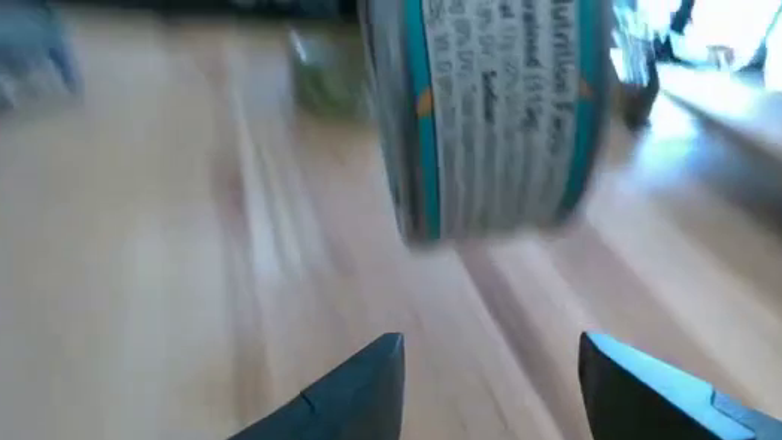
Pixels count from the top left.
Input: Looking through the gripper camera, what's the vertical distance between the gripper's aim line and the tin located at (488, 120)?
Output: Up by 5.0 centimetres.
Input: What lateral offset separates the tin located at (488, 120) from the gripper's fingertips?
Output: Left by 0.4 centimetres.
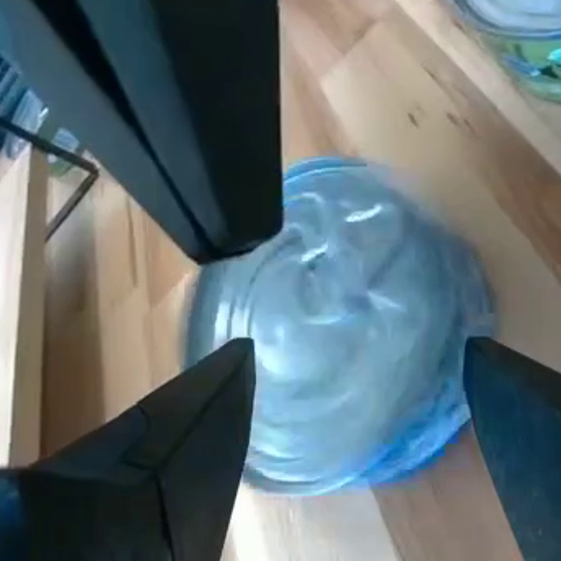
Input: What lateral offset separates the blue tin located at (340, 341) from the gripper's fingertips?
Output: Left by 0.5 centimetres.
